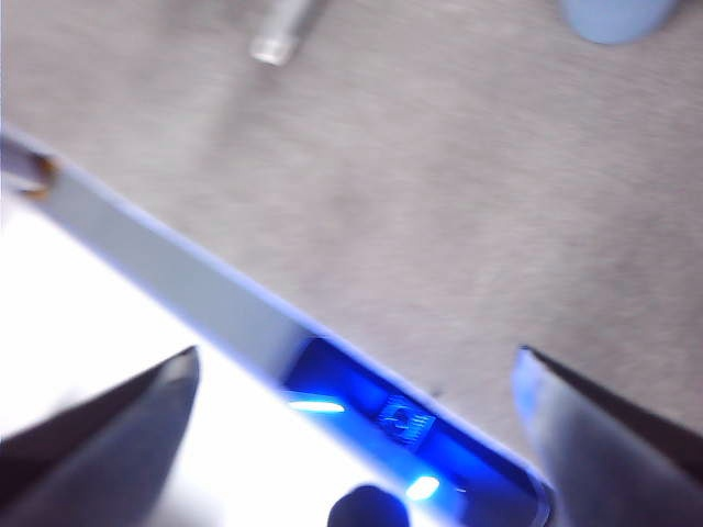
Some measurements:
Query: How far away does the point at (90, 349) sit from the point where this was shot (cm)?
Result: 37.8 centimetres.
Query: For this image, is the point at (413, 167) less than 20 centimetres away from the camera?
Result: No.
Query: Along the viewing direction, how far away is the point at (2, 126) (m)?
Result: 0.476 metres.
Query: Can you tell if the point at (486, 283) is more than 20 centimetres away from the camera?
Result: Yes.
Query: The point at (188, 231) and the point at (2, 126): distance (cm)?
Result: 26.3 centimetres.
